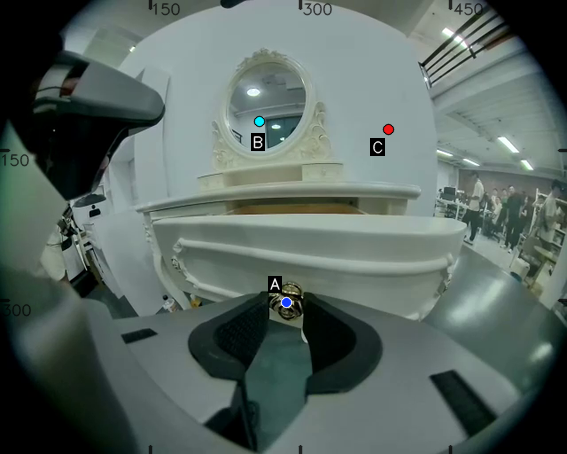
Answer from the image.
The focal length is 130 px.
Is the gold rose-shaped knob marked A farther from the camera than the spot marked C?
Nope
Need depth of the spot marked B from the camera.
It's 25 inches away.
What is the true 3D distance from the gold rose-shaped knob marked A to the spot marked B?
34 inches
